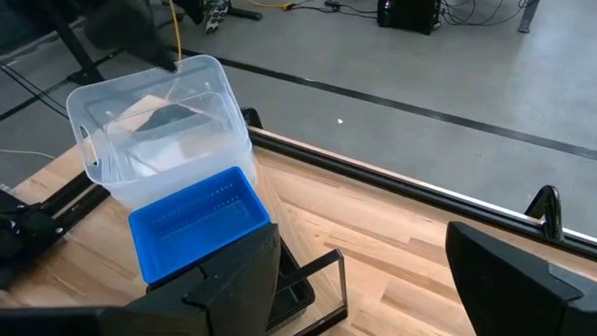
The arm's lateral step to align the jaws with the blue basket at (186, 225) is 0.23 m left.
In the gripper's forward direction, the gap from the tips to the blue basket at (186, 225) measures 0.34 m.
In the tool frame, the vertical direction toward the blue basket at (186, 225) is down.
